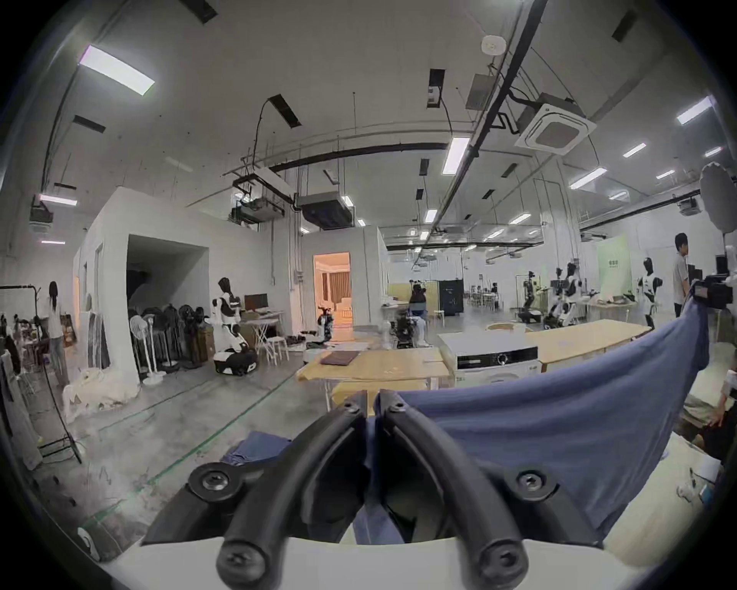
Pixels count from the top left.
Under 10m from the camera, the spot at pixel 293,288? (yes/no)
Yes.
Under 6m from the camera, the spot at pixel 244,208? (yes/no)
Yes.
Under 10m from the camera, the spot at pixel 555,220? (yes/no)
Yes.
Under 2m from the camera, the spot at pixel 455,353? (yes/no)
Yes.
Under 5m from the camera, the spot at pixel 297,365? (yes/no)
Yes.
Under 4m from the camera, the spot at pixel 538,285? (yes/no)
No.
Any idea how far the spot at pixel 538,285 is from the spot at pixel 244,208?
8.2m.
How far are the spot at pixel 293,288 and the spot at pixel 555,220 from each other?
7.9m.
